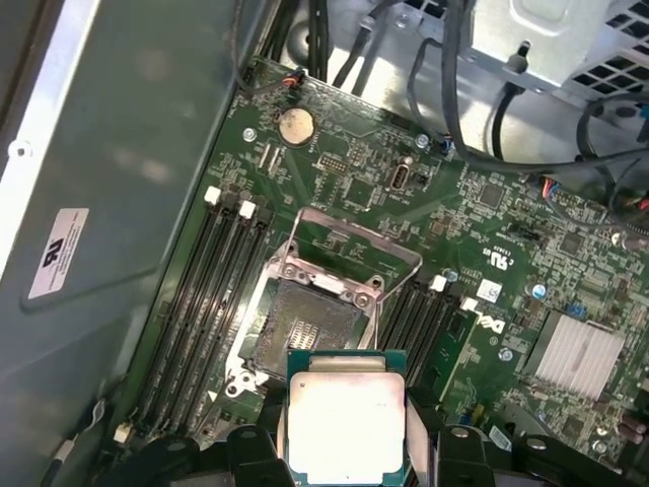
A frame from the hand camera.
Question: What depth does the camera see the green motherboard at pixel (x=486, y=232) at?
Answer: Close to 24.4 cm.

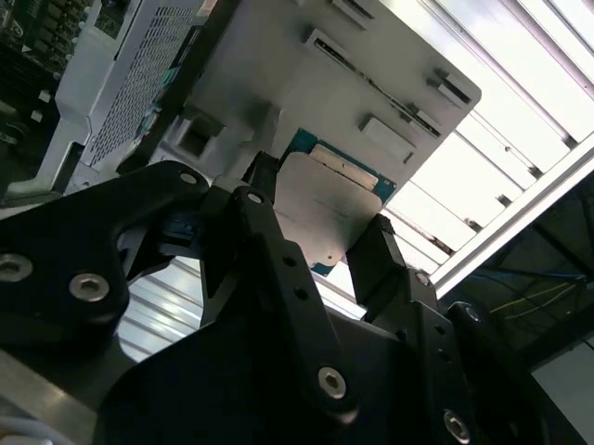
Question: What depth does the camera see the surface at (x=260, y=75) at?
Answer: Close to 32.1 cm.

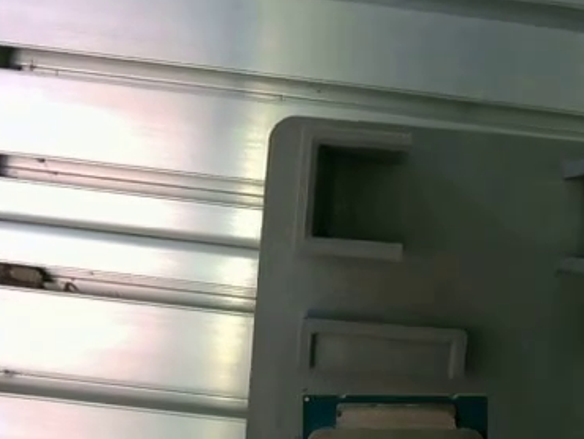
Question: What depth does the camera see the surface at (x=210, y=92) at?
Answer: Close to 23.6 cm.

